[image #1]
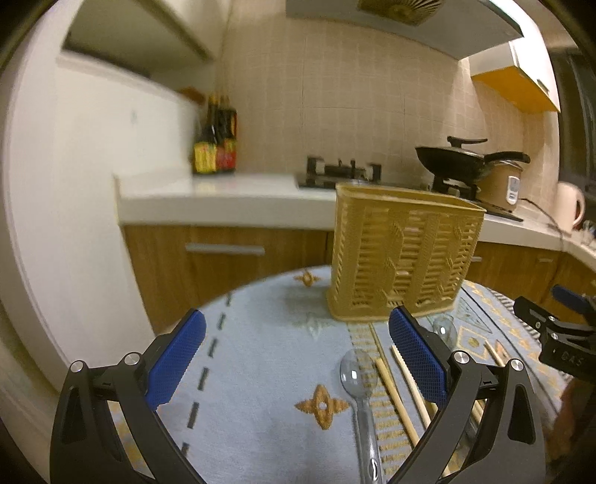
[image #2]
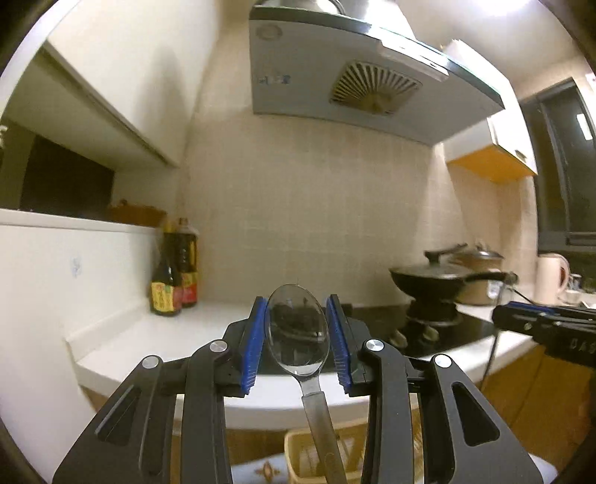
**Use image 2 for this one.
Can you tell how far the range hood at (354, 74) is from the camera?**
0.582 m

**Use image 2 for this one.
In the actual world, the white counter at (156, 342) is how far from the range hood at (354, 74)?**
0.936 m

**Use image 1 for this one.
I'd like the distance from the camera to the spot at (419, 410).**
0.140 m

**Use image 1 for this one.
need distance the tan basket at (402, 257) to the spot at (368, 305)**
0.068 m

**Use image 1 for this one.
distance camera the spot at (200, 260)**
0.393 m

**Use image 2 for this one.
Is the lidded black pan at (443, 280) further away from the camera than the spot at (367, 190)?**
No

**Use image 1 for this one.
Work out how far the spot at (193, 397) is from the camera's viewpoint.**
0.151 m

